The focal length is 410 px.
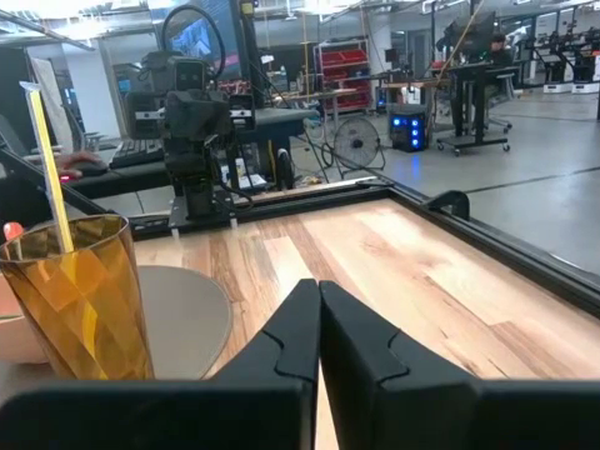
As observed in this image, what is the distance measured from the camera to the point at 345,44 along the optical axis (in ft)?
15.807

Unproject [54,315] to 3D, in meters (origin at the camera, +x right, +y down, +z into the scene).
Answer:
(-0.157, 0.058, 0.251)

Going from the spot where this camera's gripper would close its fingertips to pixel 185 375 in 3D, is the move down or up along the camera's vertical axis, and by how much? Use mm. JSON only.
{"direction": "down", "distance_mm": 119}

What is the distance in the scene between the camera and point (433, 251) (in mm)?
556

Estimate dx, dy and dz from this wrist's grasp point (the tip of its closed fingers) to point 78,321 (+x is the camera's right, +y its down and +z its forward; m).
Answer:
(-0.151, 0.044, 0.148)

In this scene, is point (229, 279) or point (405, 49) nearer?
point (229, 279)

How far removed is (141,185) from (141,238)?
14.82 inches

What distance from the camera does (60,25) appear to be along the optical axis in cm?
400.3

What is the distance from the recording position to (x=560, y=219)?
2.721 m

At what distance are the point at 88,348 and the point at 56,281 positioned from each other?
5.2cm

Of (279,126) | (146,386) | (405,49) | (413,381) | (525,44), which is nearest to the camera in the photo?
(146,386)

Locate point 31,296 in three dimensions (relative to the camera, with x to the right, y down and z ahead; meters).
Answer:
(-0.168, 0.045, 0.246)

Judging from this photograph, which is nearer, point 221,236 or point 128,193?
point 221,236

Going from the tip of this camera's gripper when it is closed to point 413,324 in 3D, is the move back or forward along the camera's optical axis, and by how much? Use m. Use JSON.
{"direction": "forward", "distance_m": 0.298}

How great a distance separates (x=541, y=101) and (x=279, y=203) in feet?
20.356

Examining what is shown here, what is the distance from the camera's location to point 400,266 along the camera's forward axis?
0.527m

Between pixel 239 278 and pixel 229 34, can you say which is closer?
pixel 239 278

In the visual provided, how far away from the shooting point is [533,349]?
0.354 meters

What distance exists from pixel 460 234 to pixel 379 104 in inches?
191.09

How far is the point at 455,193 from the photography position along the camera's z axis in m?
0.670

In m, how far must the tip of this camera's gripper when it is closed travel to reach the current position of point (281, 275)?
0.434

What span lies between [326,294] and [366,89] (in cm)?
525.9

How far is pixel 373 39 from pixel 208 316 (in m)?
5.103

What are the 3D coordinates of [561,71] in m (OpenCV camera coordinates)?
(3.430, -2.009, 5.438)

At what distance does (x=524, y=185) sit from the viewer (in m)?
3.443

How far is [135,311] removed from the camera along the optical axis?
29.3 cm

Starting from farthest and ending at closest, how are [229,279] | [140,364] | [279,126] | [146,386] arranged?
1. [279,126]
2. [229,279]
3. [140,364]
4. [146,386]
